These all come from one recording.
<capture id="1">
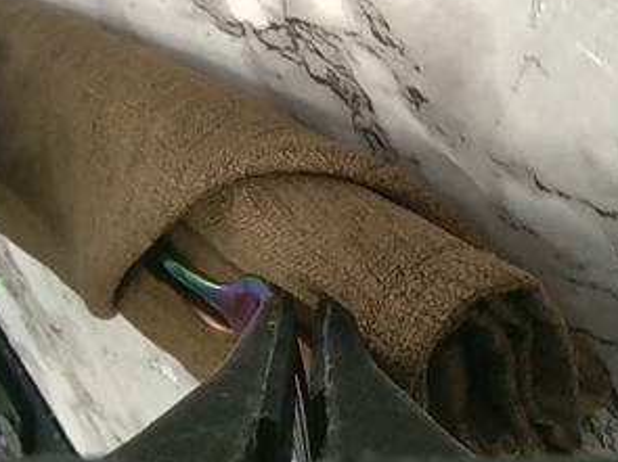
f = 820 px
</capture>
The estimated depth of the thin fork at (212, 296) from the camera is 6.9 inches.
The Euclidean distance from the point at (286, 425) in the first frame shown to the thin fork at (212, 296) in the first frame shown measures 3.5 inches.
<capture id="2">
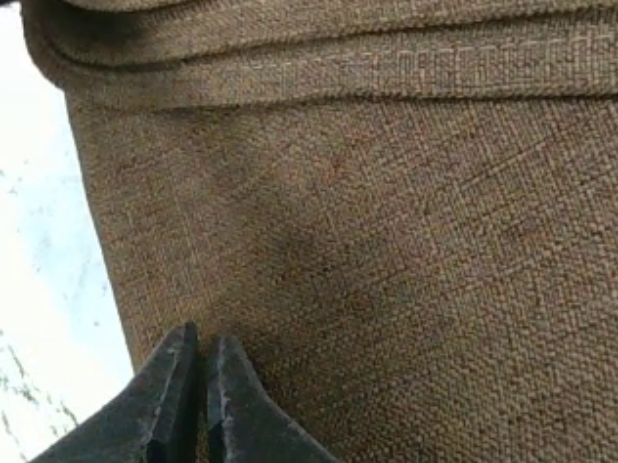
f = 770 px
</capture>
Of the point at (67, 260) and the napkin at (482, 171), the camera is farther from the point at (67, 260).
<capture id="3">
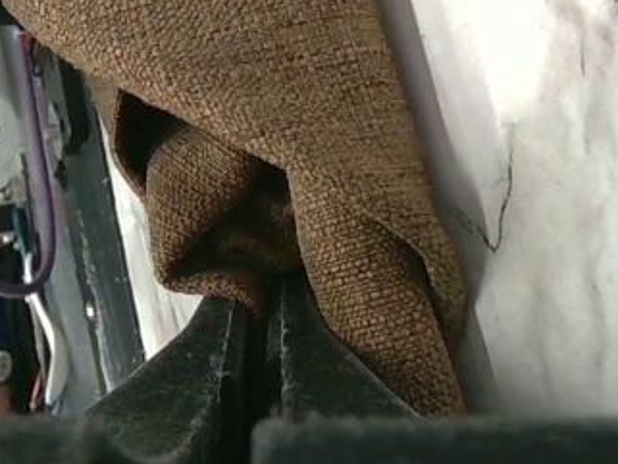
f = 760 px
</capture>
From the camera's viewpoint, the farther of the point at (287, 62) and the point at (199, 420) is the point at (287, 62).
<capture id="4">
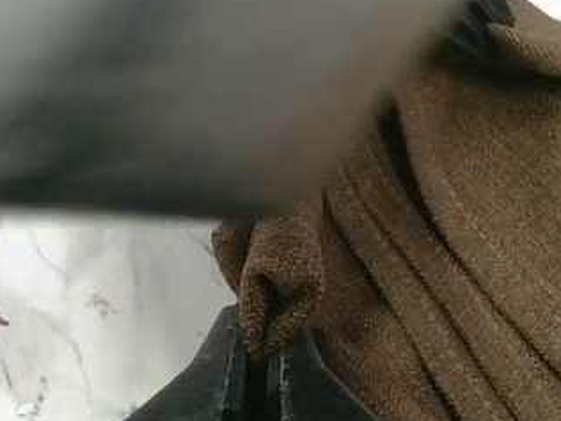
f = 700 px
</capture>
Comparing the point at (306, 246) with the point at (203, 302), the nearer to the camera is the point at (306, 246).
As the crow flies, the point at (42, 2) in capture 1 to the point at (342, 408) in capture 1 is 7.9 inches.
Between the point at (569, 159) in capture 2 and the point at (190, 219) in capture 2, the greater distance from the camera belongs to the point at (190, 219) in capture 2.
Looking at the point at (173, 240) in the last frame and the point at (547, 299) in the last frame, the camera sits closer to the point at (547, 299) in the last frame.
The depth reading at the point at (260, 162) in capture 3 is 4.9 inches.
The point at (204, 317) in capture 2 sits 5.9 inches from the camera.
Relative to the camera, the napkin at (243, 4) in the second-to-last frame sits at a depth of 4.1 inches.
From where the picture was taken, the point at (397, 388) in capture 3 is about 4.2 inches away.
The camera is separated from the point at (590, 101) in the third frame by 3.2 inches.
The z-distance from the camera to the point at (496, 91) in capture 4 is 7.2 inches.
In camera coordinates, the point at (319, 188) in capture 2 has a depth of 5.4 inches.
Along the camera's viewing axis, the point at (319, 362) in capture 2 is 5.3 inches out.
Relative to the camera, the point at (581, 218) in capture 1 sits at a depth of 5.0 inches.
